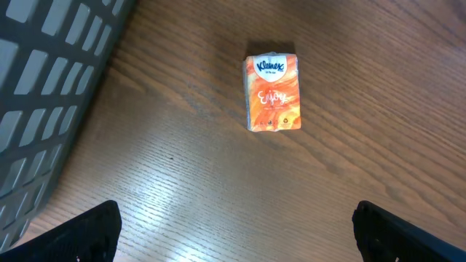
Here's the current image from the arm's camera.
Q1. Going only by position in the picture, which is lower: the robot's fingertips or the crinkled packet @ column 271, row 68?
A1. The robot's fingertips.

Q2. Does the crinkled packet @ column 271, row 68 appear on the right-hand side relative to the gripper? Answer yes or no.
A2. Yes.

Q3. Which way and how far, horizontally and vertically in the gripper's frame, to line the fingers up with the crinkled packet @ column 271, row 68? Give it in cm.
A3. Right: 3.6 cm and up: 2.6 cm.

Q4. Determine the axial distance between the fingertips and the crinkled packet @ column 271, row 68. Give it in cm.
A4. 16.4 cm.

